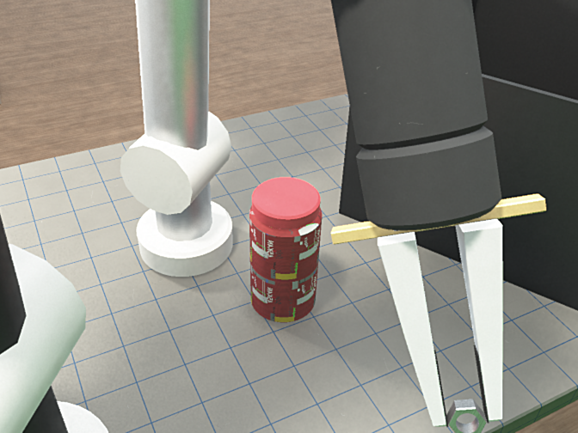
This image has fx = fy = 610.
<question>What's the straight distance from the jar near column 284, row 248 over to the nut near column 466, row 408? A rough figure will do. Tell me briefly.</question>
<answer>About 27 centimetres.</answer>
<question>For this photo, is the surface at column 198, row 227 or the nut near column 466, row 408 closer to the camera? Tell me briefly.</question>
<answer>Pretty sure it's the nut near column 466, row 408.</answer>
<question>The surface at column 509, row 214 and the jar near column 284, row 248: how much farther off is the second one? A rough figure will do. Tell me briefly.</question>
<answer>Depth difference is 27 centimetres.</answer>
